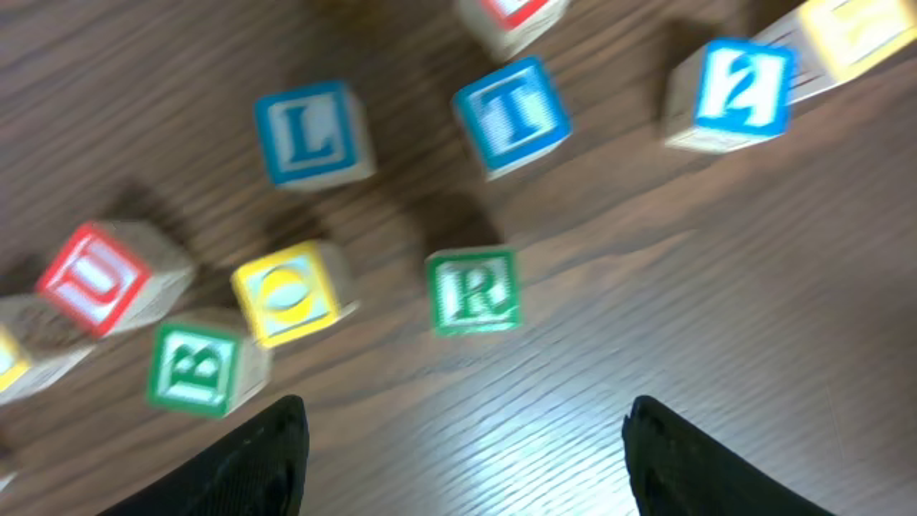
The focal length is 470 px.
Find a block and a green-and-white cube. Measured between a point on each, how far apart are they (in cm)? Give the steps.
Block: at (510, 112), depth ~ 15.6 cm
Green-and-white cube: at (473, 277), depth ~ 15.9 cm
Gap in the image plane ~ 5.7 cm
Depth gap = 15.9 - 15.6 = 0.3 cm
Total distance = sqrt(gap in the image plane**2 + depth gap**2) = sqrt(5.7**2 + 0.3**2) = 5.7 cm
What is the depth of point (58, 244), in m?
0.190
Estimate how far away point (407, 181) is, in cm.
18.8
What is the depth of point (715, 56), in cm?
15.5
